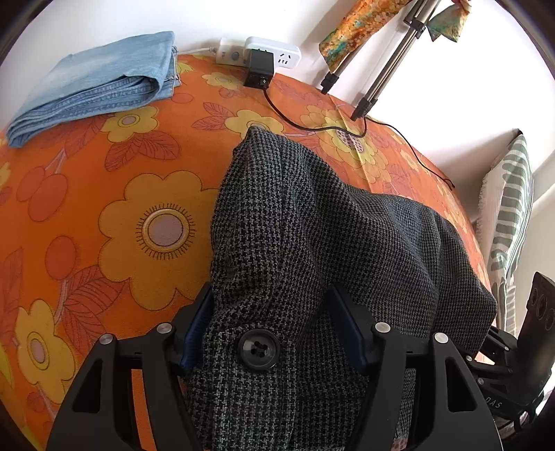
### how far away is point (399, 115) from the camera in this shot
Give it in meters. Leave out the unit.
0.404

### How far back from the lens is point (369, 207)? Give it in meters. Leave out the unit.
0.134

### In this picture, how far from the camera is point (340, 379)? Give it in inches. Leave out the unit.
3.0

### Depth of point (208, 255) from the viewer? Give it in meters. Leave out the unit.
0.132

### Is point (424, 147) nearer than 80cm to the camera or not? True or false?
True

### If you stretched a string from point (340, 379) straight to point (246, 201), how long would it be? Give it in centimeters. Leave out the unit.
9.3

